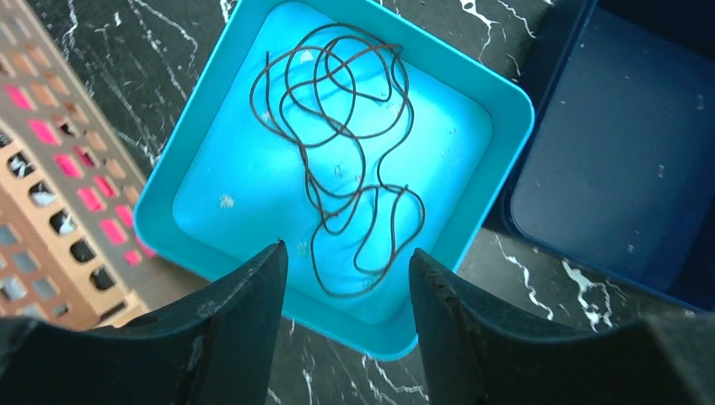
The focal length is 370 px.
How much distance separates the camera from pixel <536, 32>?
about 0.267 m

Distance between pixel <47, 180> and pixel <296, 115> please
about 0.147 m

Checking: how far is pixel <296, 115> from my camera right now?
about 0.259 m

